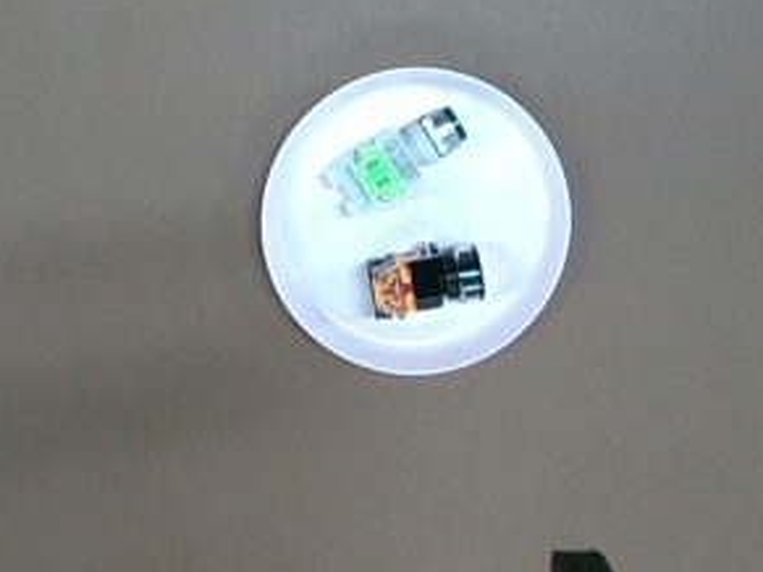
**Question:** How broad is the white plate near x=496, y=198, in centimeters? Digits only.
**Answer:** 18

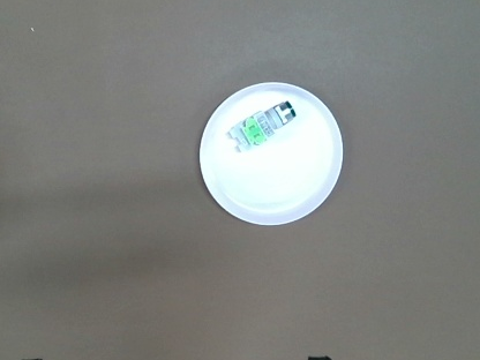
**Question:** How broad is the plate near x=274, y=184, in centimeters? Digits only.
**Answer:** 18

